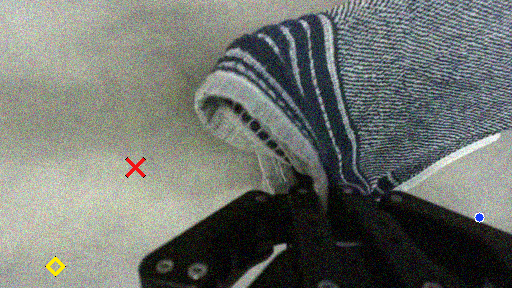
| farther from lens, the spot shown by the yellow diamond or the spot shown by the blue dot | spot shown by the blue dot |
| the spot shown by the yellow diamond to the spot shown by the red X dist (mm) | 86 |
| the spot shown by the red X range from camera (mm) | 202 |
